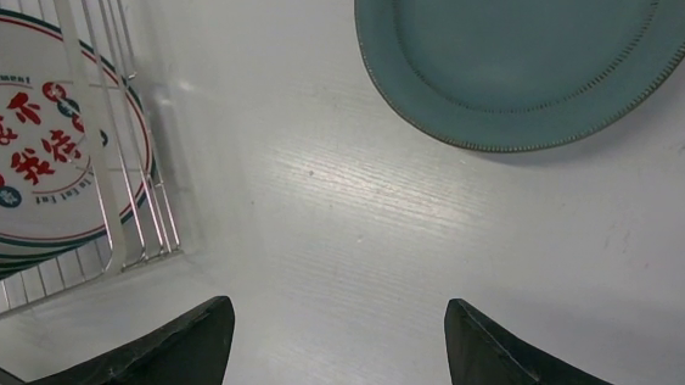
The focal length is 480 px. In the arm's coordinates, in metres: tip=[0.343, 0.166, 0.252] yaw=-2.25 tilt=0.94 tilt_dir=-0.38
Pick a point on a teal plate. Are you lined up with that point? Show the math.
Teal plate: pixel (499, 55)
Spot straight below the gripper: (465, 276)
Gap right in the picture ≈ 0.029 m
Gap up in the picture ≈ 0.153 m
Picture right, in the arm's axes = (cos(yaw), sin(yaw)) = (cos(-2.25), sin(-2.25)) = (-0.628, -0.778)
Picture up, in the arm's axes = (-sin(yaw), cos(yaw)) = (0.778, -0.628)
Move = gap right × picture right + gap up × picture up = 0.029 × (-0.628, -0.778) + 0.153 × (0.778, -0.628) = (0.101, -0.119) m
New position = tip + move = (0.343, 0.166) + (0.101, -0.119) = (0.444, 0.047) m
Distance to move = √(0.101² + (-0.119)²) = 0.156 m
Lined up (within 0.02 m)? 0.156 ≥ 0.02, so no
